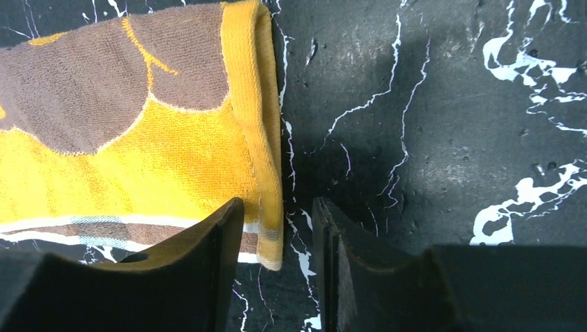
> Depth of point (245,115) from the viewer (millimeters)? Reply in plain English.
135 millimetres or so.
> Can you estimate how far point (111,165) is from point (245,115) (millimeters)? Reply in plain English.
It's about 93 millimetres.
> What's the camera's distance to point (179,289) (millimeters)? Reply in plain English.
The depth is 66 millimetres.
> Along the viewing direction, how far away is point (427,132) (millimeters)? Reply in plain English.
Roughly 128 millimetres from the viewpoint.
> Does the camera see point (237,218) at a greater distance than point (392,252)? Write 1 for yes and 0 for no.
1
